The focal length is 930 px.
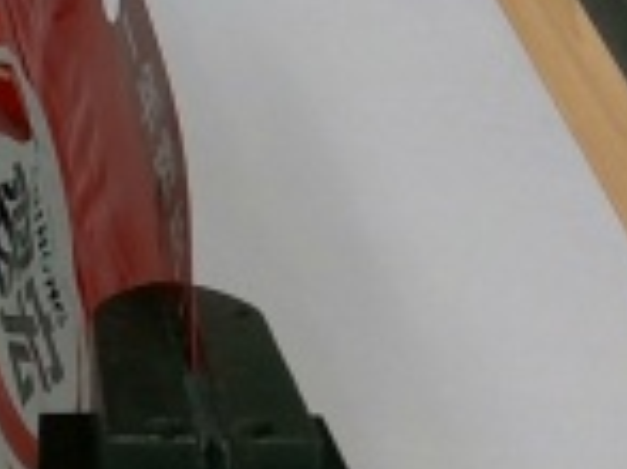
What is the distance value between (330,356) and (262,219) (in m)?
0.06

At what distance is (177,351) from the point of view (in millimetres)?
93

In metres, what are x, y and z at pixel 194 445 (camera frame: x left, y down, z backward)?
(0.010, 0.018, -0.077)

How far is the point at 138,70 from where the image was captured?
0.353 ft

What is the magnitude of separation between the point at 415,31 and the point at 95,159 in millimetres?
379

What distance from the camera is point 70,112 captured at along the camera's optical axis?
13.4cm

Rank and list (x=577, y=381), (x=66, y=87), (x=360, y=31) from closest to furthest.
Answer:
(x=66, y=87) → (x=577, y=381) → (x=360, y=31)

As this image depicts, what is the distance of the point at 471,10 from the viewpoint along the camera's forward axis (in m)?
0.51

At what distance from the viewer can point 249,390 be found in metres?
0.09

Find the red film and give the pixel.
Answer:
[40,112]

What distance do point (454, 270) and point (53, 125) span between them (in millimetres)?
300

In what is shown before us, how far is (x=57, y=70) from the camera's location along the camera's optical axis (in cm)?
13.7

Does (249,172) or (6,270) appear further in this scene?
(249,172)

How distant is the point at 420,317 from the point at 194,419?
324 millimetres

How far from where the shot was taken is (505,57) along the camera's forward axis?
50.8 centimetres

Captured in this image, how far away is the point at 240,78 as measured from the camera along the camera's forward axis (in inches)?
16.50

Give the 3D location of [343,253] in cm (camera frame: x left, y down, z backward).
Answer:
(-1.0, 0.8, -39.8)
